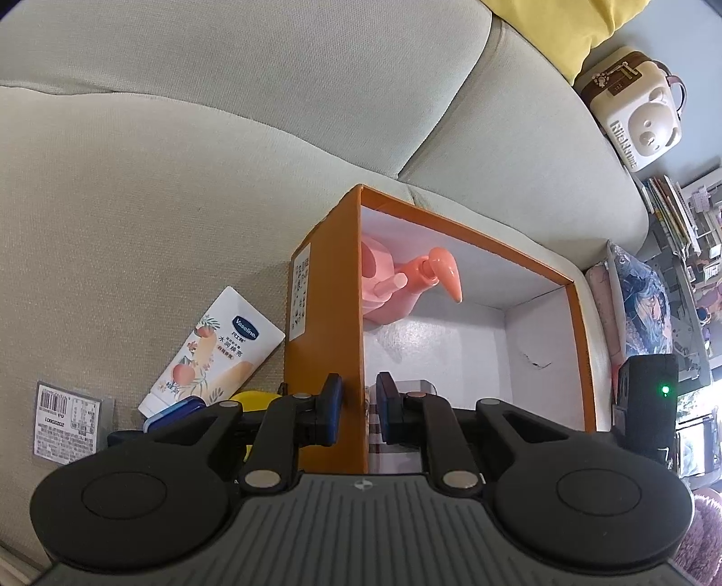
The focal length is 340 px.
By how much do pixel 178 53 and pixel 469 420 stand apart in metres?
0.410

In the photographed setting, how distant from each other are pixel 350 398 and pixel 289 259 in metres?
0.161

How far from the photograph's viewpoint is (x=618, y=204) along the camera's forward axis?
639mm

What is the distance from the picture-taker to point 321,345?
0.626 ft

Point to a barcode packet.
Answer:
(68, 422)

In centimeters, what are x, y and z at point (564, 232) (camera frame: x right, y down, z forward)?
(44.2, -15.5, 65.0)

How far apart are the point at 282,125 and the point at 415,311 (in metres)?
0.269

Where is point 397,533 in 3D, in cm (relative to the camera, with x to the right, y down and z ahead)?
(0.5, 3.9, 4.6)

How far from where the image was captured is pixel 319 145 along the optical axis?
0.391 meters

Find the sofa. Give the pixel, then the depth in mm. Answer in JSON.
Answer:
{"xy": [181, 180], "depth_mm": 242}

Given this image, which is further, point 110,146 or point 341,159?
point 341,159

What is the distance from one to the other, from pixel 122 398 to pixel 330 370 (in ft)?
0.462

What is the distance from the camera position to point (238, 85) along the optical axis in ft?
0.976

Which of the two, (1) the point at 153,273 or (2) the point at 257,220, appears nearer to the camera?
(1) the point at 153,273

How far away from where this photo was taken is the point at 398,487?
0.058m

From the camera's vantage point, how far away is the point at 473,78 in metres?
0.364

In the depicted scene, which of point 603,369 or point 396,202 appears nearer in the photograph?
point 396,202

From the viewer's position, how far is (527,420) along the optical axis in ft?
0.264

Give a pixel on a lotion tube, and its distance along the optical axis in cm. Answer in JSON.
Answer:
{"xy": [217, 352], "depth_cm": 19.8}

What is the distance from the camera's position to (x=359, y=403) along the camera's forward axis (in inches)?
5.69
